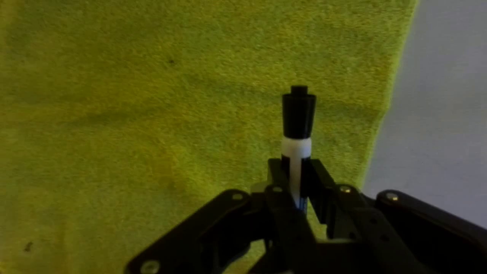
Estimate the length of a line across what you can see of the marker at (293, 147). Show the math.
True size: about 1.6 cm
Endpoints: (281, 146), (310, 149)
Size in the image = sqrt((310 - 281)^2 + (149 - 146)^2) = 29 px
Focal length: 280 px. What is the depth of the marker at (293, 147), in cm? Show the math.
Depth = focal length * true size / size in the image = 280 * 1.6 / 29 = 15.4 cm
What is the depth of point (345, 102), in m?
0.21
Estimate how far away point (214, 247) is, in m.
0.10
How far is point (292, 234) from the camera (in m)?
0.09
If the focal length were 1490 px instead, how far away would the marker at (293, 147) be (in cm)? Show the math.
Depth = focal length * true size / size in the image = 1490 * 1.6 / 29 = 82.2 cm
